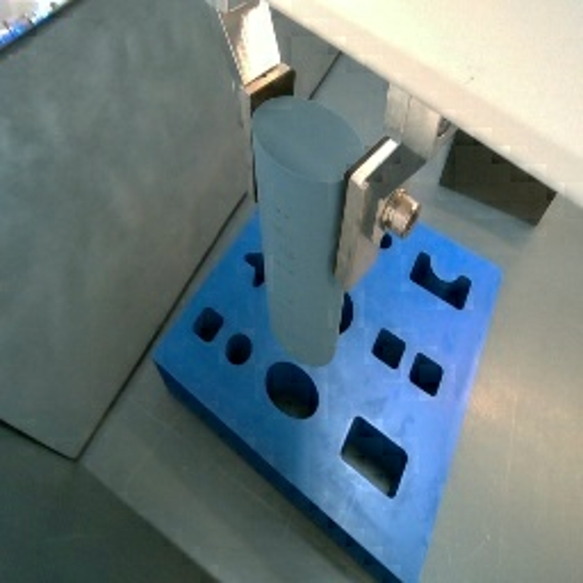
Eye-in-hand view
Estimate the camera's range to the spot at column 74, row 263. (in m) 0.309
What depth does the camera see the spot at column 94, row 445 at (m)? 0.310
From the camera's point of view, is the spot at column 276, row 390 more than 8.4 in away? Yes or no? yes
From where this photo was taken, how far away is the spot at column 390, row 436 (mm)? 264
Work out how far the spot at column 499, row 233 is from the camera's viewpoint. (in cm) 41.9
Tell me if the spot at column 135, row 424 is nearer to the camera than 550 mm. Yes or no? yes
